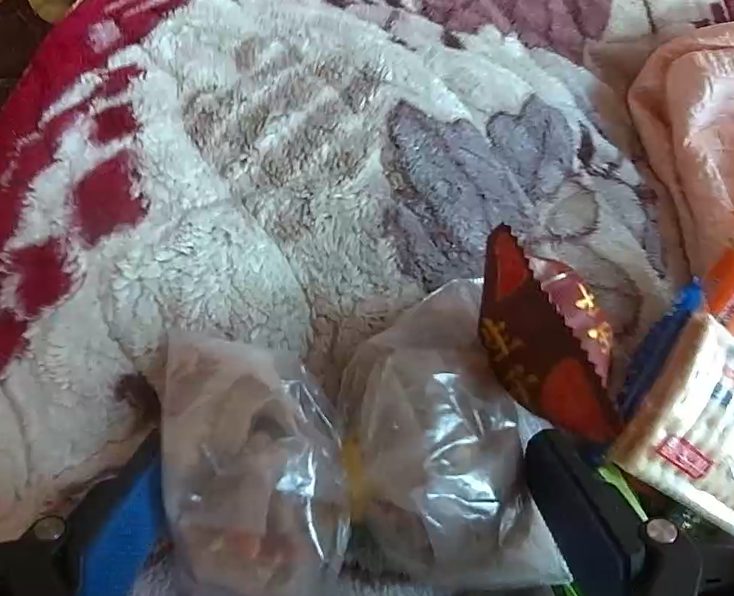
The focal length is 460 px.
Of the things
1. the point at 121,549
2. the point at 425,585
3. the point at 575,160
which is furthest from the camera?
the point at 575,160

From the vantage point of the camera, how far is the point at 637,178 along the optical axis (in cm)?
20.4

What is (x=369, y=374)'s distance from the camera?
107mm

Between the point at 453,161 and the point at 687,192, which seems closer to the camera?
the point at 453,161

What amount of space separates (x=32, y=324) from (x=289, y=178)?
3.80 inches

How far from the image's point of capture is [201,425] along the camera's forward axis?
0.301 ft

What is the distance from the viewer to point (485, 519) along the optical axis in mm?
89

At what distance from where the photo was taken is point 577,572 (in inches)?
2.79

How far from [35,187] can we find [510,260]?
154 millimetres

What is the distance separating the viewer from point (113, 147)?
0.444ft

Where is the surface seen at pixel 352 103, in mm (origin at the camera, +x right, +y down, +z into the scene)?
(-5, -73, 160)

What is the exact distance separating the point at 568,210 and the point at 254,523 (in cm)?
17.0

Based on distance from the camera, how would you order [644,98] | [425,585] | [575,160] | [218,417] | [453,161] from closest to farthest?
[218,417] → [425,585] → [453,161] → [575,160] → [644,98]

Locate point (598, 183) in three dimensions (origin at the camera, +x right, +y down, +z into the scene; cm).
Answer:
(11.2, -5.6, 19.4)

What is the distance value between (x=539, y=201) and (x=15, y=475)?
0.213 meters

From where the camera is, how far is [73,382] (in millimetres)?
111

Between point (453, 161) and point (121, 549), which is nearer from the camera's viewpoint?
point (121, 549)

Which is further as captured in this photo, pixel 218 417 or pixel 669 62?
pixel 669 62

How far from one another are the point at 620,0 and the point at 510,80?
0.126m

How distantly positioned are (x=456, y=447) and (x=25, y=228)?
0.485 feet

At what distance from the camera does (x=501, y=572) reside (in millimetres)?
88

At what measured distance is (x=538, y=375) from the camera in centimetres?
9.0

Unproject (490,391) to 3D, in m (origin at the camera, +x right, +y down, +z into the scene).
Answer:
(0.029, 0.021, 0.100)
